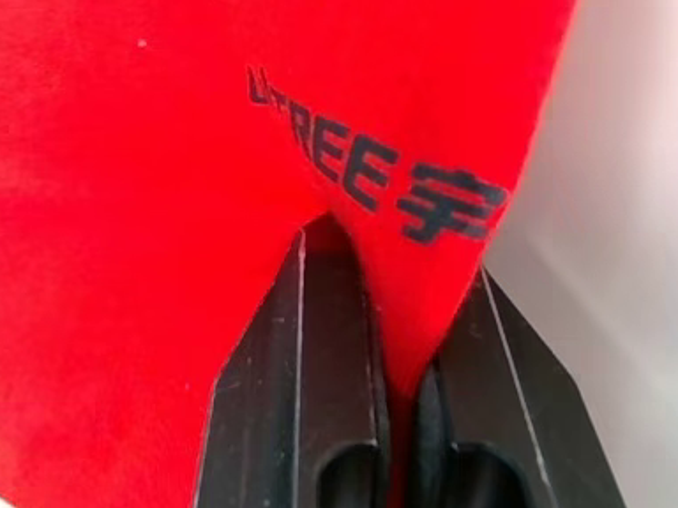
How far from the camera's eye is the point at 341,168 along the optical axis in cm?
7.1

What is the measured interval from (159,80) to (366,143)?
46 millimetres

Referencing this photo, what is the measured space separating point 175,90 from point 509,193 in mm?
57

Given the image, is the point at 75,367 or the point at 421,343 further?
the point at 75,367

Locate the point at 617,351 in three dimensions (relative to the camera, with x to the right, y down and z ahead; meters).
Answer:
(0.034, 0.012, 0.086)

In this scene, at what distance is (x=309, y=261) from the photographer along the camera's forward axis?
0.069 m

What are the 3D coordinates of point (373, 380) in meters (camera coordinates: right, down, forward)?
(0.003, 0.011, 0.062)

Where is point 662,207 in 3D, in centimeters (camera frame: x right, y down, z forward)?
(3.6, -0.5, 7.7)

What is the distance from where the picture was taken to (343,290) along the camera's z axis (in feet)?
0.215

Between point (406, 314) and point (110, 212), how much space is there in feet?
0.237

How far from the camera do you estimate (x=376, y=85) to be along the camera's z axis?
0.068 metres

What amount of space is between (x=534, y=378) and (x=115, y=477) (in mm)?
84

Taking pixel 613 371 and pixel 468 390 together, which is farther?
pixel 613 371

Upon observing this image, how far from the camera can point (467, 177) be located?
0.063 metres

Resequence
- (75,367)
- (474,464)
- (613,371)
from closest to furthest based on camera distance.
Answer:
(474,464) → (613,371) → (75,367)

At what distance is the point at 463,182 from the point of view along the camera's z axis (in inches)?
2.50

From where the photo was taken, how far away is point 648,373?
0.085 m

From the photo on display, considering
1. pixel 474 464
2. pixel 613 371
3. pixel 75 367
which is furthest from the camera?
pixel 75 367

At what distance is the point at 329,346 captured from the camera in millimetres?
63

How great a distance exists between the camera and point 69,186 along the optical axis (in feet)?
0.410

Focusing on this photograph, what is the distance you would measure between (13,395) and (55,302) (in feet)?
0.086

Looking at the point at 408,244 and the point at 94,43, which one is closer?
the point at 408,244

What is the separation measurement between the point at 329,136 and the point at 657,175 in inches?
1.44
